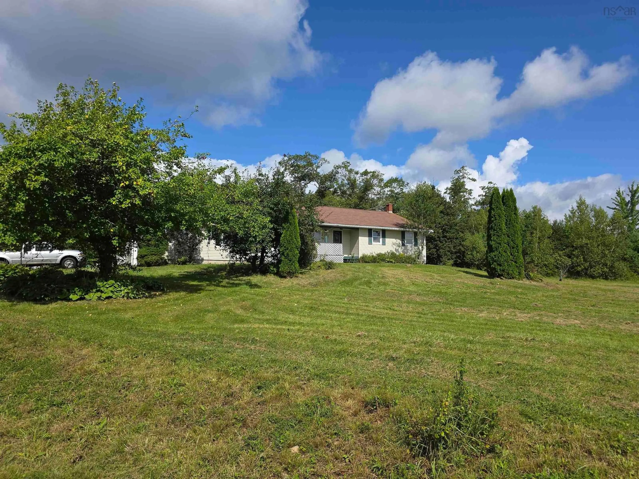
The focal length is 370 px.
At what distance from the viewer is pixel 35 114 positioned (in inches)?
367

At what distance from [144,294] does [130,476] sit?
8282mm

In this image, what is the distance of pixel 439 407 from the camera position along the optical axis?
3230 millimetres

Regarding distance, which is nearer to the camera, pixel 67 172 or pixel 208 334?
pixel 208 334

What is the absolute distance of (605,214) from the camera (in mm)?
24562

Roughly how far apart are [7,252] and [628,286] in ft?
103

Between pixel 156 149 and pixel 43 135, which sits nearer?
pixel 43 135

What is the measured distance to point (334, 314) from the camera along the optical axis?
8648 mm

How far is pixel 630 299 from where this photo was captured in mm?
12703

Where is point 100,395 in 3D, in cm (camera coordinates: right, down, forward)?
(-234, 167, 395)

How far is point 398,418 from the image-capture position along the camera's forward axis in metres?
3.51

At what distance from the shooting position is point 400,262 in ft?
81.7

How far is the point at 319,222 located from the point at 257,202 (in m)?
4.27

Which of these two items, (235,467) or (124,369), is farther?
(124,369)

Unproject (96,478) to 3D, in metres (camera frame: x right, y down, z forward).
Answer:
(-1.68, 1.80, 2.79)

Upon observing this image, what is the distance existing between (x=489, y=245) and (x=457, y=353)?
14.1 meters

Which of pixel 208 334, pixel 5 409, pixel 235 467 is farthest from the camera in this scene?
pixel 208 334

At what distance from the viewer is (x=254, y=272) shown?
642 inches

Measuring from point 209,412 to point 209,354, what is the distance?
167 cm

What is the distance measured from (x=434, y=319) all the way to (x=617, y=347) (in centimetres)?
321

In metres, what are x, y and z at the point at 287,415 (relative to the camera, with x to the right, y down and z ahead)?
(-0.31, 1.71, 3.59)

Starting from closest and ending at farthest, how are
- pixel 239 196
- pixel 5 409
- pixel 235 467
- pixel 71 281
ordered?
pixel 235 467 → pixel 5 409 → pixel 71 281 → pixel 239 196

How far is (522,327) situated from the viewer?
7.67 metres
